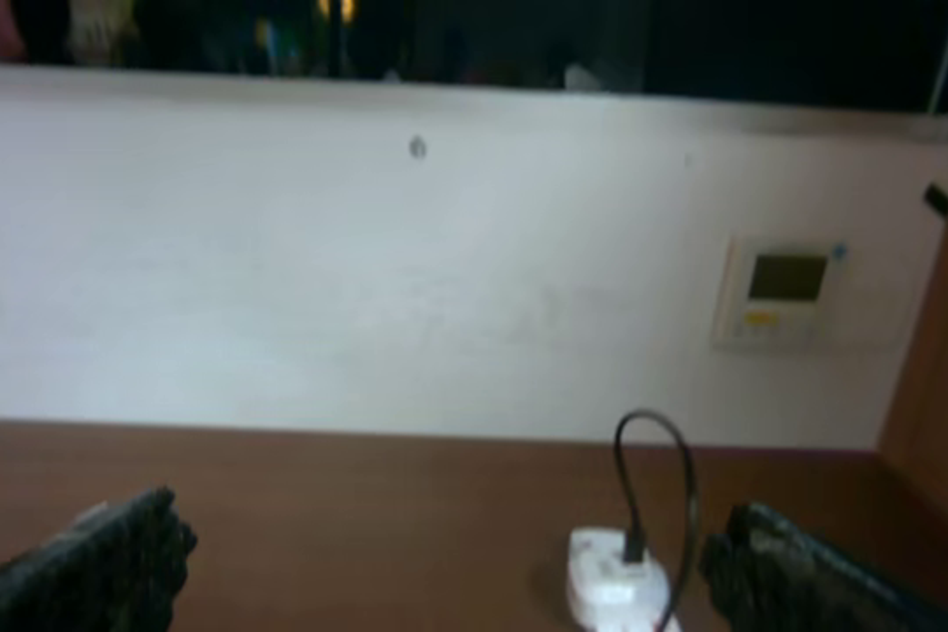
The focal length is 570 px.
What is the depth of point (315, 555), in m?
0.494
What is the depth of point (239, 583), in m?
0.460
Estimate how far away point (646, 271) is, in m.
0.627
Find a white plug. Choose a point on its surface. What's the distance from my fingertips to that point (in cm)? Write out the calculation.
Where the fingertips would meet: at (453, 524), depth ≈ 9.5 cm
White plug: at (618, 590), depth ≈ 40.1 cm
Ahead = object depth - fingertip depth = 40.1 - 9.5 = 30.6 cm
Right of the fingertips ≈ 11.6 cm
Down from the fingertips ≈ 16.0 cm
Total distance = sqrt(ahead^2 + right^2 + down^2) = sqrt(30.6^2 + 11.6^2 + 16.0^2) = 36.4 cm
